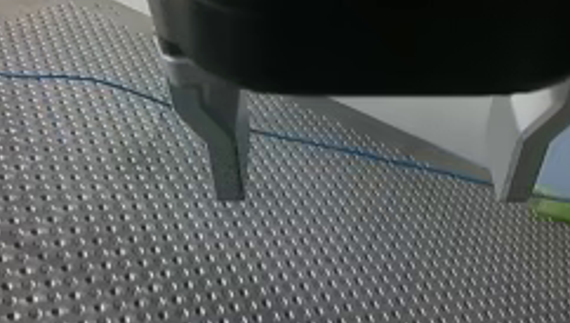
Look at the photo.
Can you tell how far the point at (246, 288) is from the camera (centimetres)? About 57.7 cm.
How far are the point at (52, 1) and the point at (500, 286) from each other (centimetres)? About 64.3 cm.
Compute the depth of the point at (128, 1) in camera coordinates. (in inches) About 58.6 in.
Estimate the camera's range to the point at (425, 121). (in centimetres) About 137.8 cm.
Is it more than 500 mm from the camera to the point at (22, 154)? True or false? True.
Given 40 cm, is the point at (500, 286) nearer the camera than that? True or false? False.
